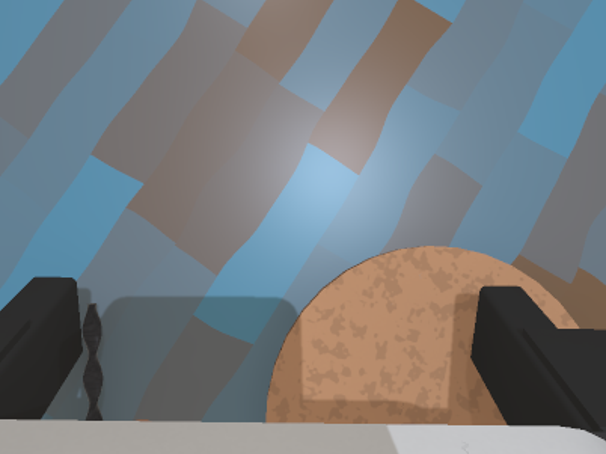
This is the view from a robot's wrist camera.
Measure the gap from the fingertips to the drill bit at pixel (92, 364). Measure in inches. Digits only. 1.9
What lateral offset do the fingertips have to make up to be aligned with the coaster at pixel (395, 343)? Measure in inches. right: 1.1
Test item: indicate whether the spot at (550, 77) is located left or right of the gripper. right
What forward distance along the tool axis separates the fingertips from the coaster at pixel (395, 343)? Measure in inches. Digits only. 0.3
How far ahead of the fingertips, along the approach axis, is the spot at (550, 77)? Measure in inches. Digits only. 1.6
